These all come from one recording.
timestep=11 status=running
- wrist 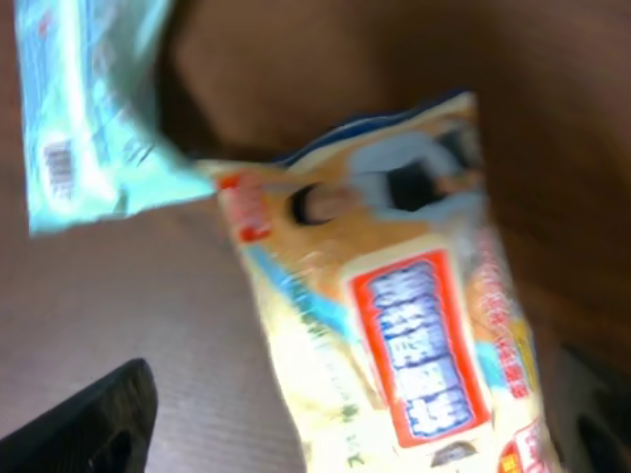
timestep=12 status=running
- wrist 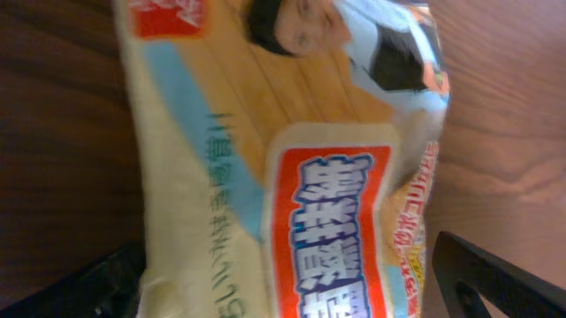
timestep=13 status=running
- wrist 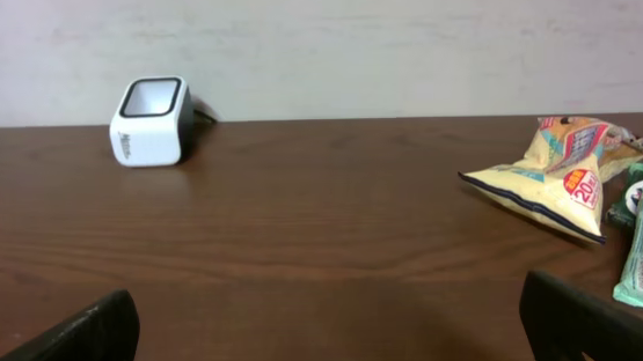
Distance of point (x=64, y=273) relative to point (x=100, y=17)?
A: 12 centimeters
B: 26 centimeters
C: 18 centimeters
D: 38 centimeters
D: 38 centimeters
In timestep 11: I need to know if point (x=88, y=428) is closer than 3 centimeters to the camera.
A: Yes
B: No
B: No
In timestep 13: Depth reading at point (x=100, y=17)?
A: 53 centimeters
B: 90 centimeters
A: 53 centimeters
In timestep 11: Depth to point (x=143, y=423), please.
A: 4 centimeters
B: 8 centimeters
B: 8 centimeters
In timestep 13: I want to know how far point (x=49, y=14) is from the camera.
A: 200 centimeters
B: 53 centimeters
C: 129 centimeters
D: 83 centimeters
B: 53 centimeters
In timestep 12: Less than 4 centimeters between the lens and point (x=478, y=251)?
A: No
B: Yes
A: No
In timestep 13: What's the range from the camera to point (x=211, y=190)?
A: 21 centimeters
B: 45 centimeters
B: 45 centimeters
